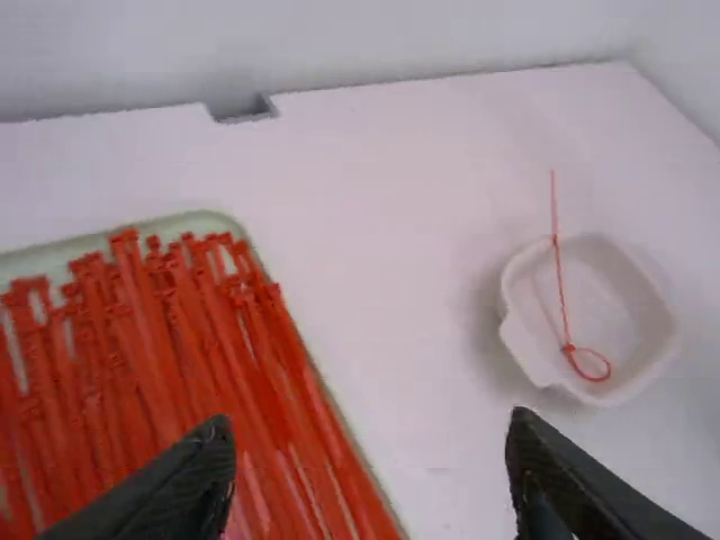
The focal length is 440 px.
The distance of the spot at pixel (x=188, y=120) from the tray near (x=170, y=223) is about 122 millimeters.
The z-distance from the camera to the tray near (x=170, y=223) is 329 millimeters.
Of the spot at pixel (x=410, y=203) and the spot at pixel (x=624, y=63), the more remote from the camera is the spot at pixel (x=624, y=63).
The scene depth at the dish near (x=658, y=326) is 427 millimeters.
Between the spot at pixel (x=663, y=280) and the spot at pixel (x=99, y=62), the greater distance from the camera belongs to the spot at pixel (x=663, y=280).
The camera sees the spot at pixel (x=188, y=120) at a depth of 396 millimeters.
The z-distance from the camera to the spot at pixel (x=602, y=243) is 450 millimeters.
Looking through the camera, the spot at pixel (x=656, y=63) is about 826 millimeters away.
